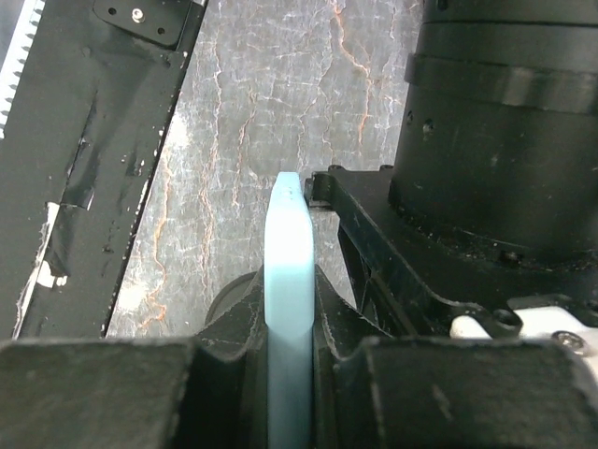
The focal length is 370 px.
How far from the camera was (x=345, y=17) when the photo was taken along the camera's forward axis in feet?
1.235

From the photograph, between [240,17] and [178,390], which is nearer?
[178,390]

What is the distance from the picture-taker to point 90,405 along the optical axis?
32 mm

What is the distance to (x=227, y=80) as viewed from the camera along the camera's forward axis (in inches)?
13.47

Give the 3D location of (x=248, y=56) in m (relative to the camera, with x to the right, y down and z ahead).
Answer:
(-0.047, -0.161, 0.347)

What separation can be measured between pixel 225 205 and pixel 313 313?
0.877 feet

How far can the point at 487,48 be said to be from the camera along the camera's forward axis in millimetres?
67

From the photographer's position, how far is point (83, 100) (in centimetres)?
30.5

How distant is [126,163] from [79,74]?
0.267ft

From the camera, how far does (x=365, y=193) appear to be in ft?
0.353

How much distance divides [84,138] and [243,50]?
0.536 feet

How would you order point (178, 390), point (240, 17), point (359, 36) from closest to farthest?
point (178, 390), point (240, 17), point (359, 36)

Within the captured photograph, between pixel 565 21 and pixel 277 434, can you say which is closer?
pixel 565 21

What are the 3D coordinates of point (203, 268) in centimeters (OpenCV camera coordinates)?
(-8.7, 4.0, 33.7)

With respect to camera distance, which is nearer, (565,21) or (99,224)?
(565,21)

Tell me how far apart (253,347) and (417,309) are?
0.034 meters

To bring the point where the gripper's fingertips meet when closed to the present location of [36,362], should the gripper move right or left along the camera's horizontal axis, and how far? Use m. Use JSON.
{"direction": "left", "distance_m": 0.023}

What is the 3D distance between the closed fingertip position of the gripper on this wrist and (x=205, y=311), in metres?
0.214

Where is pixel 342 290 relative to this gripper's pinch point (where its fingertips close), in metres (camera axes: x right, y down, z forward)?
(0.048, 0.046, 0.228)

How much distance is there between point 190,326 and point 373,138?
0.262 metres

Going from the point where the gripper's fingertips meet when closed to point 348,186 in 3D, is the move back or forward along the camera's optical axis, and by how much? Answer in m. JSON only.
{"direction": "back", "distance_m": 0.037}

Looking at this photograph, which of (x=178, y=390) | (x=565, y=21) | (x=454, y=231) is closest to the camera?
(x=178, y=390)

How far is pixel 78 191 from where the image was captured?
304 millimetres

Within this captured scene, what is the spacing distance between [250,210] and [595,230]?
0.295 meters

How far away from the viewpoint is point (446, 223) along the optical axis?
83 millimetres

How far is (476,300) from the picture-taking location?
0.066 meters

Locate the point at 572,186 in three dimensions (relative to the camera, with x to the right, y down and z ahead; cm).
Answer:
(5.3, -0.7, 6.9)
